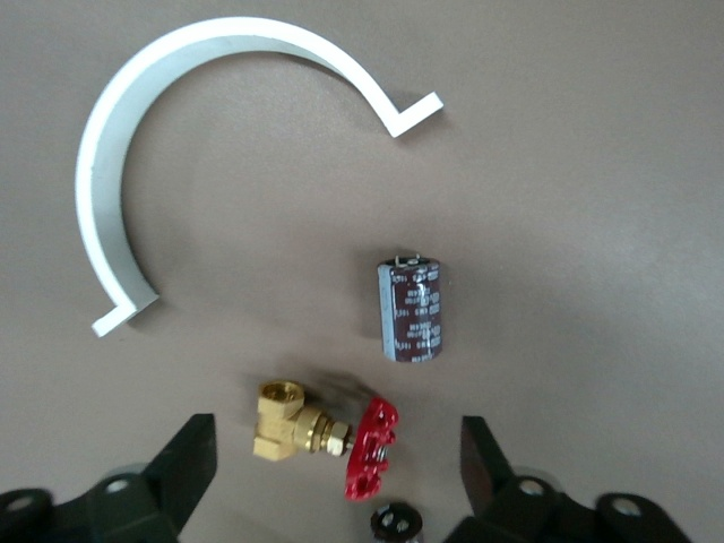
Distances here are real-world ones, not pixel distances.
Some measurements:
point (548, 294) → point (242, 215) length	16.4 cm
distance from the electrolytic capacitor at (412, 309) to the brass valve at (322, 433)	8.1 cm
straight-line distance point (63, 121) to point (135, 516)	20.9 cm
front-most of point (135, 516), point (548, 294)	Point (135, 516)
